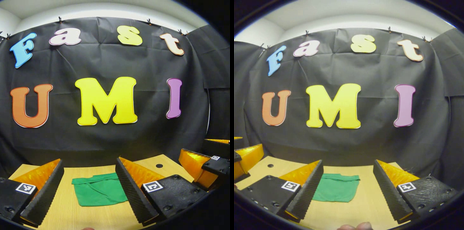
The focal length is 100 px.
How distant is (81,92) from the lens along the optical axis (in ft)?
1.26

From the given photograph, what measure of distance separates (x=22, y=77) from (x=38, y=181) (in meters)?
0.47

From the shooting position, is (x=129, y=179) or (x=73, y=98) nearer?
(x=129, y=179)

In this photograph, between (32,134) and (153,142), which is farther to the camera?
(153,142)

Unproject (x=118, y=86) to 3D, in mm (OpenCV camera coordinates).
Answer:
(18, -135, 424)

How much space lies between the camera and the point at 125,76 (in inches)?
16.42

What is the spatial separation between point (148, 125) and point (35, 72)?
611 mm

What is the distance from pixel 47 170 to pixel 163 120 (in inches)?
22.76

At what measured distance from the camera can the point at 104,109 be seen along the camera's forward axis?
426 millimetres

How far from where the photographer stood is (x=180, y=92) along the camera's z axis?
1.751ft

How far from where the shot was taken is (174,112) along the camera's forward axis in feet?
1.77

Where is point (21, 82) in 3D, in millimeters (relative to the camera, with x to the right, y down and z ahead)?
(-391, -167, 279)

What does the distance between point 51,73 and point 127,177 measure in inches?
17.51

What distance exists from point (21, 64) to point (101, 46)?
0.39 metres

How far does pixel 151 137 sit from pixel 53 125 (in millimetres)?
503

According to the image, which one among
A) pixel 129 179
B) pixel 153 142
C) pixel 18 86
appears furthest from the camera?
pixel 153 142

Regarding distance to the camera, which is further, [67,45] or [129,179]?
[67,45]

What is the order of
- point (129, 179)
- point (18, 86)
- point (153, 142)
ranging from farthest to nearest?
point (153, 142) → point (18, 86) → point (129, 179)

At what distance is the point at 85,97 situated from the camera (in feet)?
1.30

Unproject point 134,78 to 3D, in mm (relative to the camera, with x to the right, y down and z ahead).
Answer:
(96, -186, 433)

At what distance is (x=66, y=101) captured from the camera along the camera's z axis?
1.244ft

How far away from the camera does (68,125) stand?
1.298 feet

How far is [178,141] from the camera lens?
585mm
